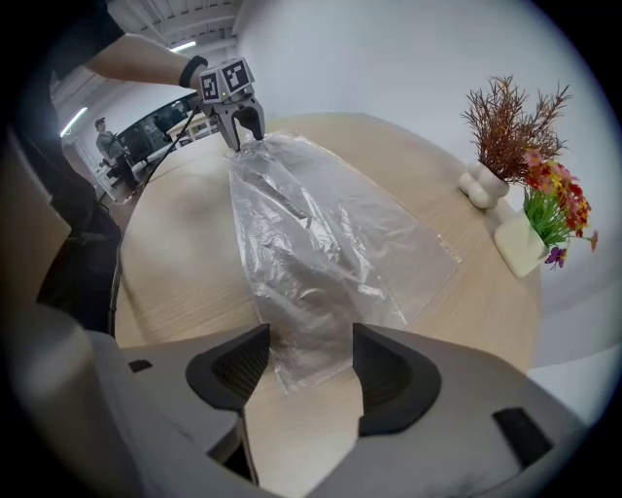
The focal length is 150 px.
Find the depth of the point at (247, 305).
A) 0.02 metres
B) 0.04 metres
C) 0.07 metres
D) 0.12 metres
D) 0.12 metres

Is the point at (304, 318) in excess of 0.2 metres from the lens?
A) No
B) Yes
A) No

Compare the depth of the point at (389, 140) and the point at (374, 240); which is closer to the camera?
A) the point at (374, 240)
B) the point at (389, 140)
A) the point at (374, 240)

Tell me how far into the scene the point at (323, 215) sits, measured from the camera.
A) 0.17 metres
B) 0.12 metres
A) 0.17 metres

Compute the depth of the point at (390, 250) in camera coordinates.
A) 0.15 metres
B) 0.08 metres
A) 0.15 metres

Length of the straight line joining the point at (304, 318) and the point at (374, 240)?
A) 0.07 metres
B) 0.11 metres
B) 0.11 metres

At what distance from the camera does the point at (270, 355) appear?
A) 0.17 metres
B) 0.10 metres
B) 0.10 metres

